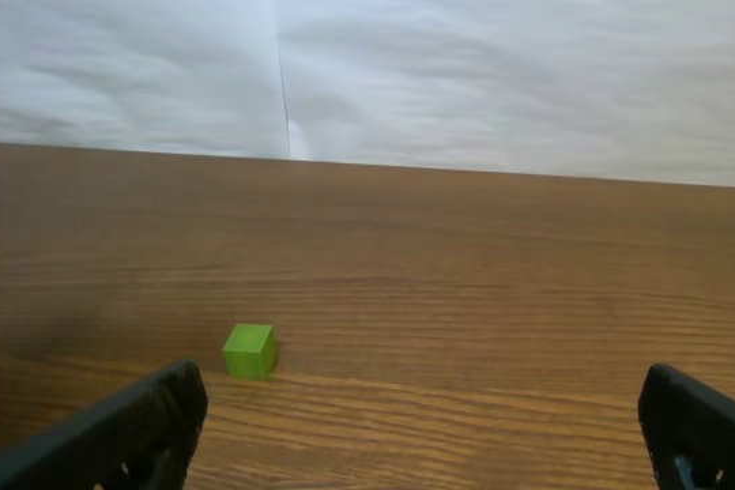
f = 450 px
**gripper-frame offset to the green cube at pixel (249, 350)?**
Left by 118 mm, down by 129 mm and forward by 157 mm

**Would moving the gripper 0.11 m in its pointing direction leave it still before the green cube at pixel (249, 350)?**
Yes

